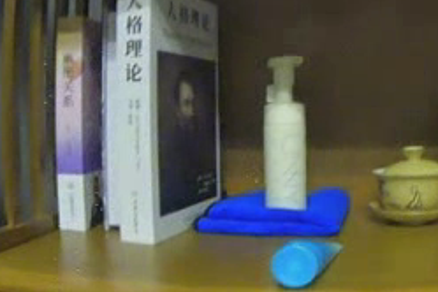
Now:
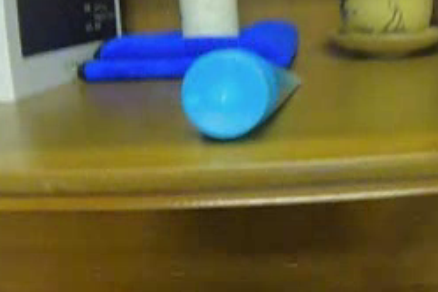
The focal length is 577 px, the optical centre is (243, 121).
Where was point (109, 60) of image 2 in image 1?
[215, 219]
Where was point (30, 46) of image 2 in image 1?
[165, 209]
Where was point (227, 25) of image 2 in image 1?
[298, 200]
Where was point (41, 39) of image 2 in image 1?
[171, 204]
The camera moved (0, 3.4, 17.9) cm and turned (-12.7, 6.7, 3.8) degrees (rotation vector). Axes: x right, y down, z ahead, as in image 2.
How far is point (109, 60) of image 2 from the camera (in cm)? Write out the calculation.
In image 1: (215, 219)
Lens distortion: too large to triangulate
Depth by eye ≈ 36.4 cm
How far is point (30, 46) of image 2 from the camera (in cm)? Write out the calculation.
In image 1: (165, 209)
Lens distortion: too large to triangulate
Depth by eye ≈ 32.8 cm
